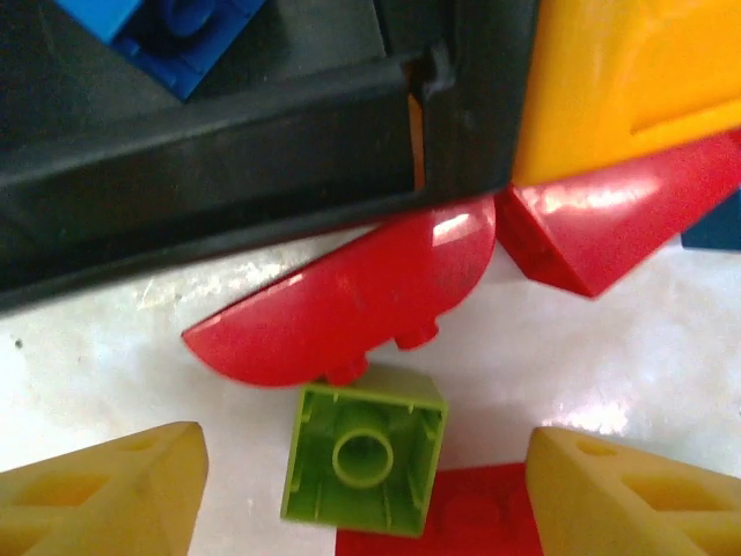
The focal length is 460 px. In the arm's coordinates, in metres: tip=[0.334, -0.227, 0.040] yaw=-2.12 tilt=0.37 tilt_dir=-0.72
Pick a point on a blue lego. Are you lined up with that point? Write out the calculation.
Blue lego: at (175, 29)
Going straight down, the gripper lands at: (365, 437)
Error right in the image ≈ -0.036 m
Error up in the image ≈ 0.080 m
Image right, in the arm's axes = (cos(yaw), sin(yaw)) = (cos(-2.12), sin(-2.12)) = (-0.522, -0.853)
Image up, in the arm's axes = (-sin(yaw), cos(yaw)) = (0.853, -0.522)
Move = error right × image right + error up × image up = -0.036 × (-0.522, -0.853) + 0.080 × (0.853, -0.522) = (0.087, -0.011) m
New position = tip + move = (0.334, -0.227) + (0.087, -0.011) = (0.421, -0.238) m
Length of the move = √(0.087² + (-0.011)²) = 0.088 m
Lined up (within 0.02 m)? 0.088 ≥ 0.02, so no
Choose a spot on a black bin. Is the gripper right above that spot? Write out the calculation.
Black bin: at (233, 140)
Going straight down, the gripper lands at: (365, 437)
Error right in the image ≈ -0.021 m
Error up in the image ≈ 0.055 m
Image right, in the arm's axes = (cos(yaw), sin(yaw)) = (cos(-2.12), sin(-2.12)) = (-0.522, -0.853)
Image up, in the arm's axes = (-sin(yaw), cos(yaw)) = (0.853, -0.522)
Move = error right × image right + error up × image up = -0.021 × (-0.522, -0.853) + 0.055 × (0.853, -0.522) = (0.058, -0.011) m
New position = tip + move = (0.334, -0.227) + (0.058, -0.011) = (0.392, -0.238) m
Length of the move = √(0.058² + (-0.011)²) = 0.059 m
Lined up (within 0.02 m)? 0.059 ≥ 0.02, so no
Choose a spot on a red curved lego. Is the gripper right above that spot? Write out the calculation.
Red curved lego: at (346, 307)
Going straight down, the gripper lands at: (365, 437)
Error right in the image ≈ -0.004 m
Error up in the image ≈ 0.030 m
Image right, in the arm's axes = (cos(yaw), sin(yaw)) = (cos(-2.12), sin(-2.12)) = (-0.522, -0.853)
Image up, in the arm's axes = (-sin(yaw), cos(yaw)) = (0.853, -0.522)
Move = error right × image right + error up × image up = -0.004 × (-0.522, -0.853) + 0.030 × (0.853, -0.522) = (0.028, -0.012) m
New position = tip + move = (0.334, -0.227) + (0.028, -0.012) = (0.362, -0.239) m
Length of the move = √(0.028² + (-0.012)²) = 0.030 m
Lined up (within 0.02 m)? 0.030 ≥ 0.02, so no
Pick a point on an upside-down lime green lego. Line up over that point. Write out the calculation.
Upside-down lime green lego: at (361, 462)
Going straight down, the gripper lands at: (365, 437)
Error right in the image ≈ -0.001 m
Error up in the image ≈ -0.009 m
Image right, in the arm's axes = (cos(yaw), sin(yaw)) = (cos(-2.12), sin(-2.12)) = (-0.522, -0.853)
Image up, in the arm's axes = (-sin(yaw), cos(yaw)) = (0.853, -0.522)
Move = error right × image right + error up × image up = -0.001 × (-0.522, -0.853) + (-0.009) × (0.853, -0.522) = (-0.007, 0.006) m
New position = tip + move = (0.334, -0.227) + (-0.007, 0.006) = (0.327, -0.221) m
Length of the move = √((-0.007)² + 0.006²) = 0.009 m
Lined up already (within 0.02 m)? 0.009 < 0.02, so yes
